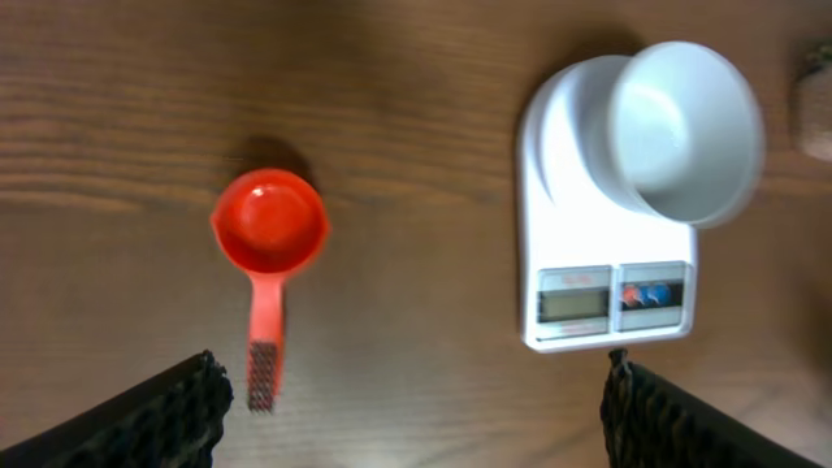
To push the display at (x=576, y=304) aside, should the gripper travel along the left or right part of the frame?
Right
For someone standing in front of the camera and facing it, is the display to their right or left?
Left
